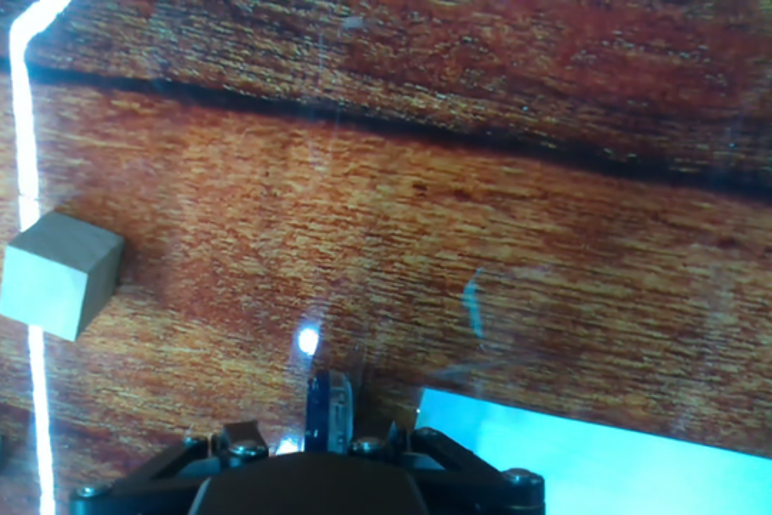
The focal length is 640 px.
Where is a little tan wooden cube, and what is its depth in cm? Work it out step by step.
Position in the image: (62, 262)
Opposite edges: (6, 254), (112, 294)
Apparent size = √((112 − 6)² + (294 − 254)²) = 113 px
Real size ≈ 4.2 cm
Depth = focal length × real size / apparent size = 640 × 4.2 / 113 = 23.8 cm
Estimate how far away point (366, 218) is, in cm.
23.2
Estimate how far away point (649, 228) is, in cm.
21.9
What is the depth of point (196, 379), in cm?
27.3
